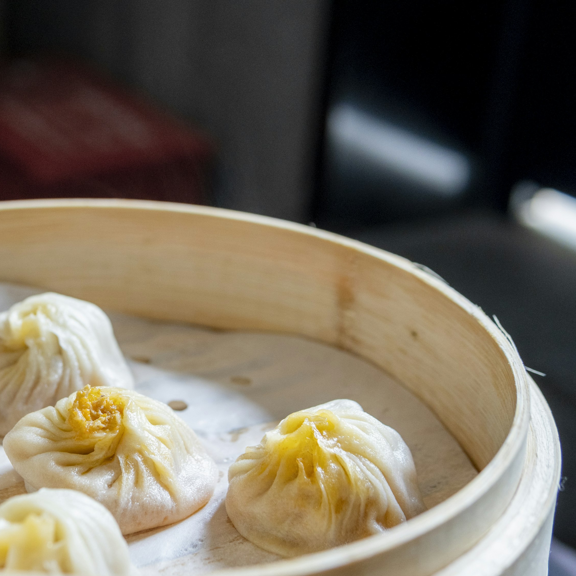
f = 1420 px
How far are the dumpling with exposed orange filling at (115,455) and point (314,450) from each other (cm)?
5.0 cm.
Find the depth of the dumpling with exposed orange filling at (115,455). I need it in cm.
35.3 cm.
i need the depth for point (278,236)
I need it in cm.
39.0 cm.
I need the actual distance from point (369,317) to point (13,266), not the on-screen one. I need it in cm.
10.2 cm.
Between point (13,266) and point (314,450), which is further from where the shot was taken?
Point (13,266).
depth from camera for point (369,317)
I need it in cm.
38.2 cm.
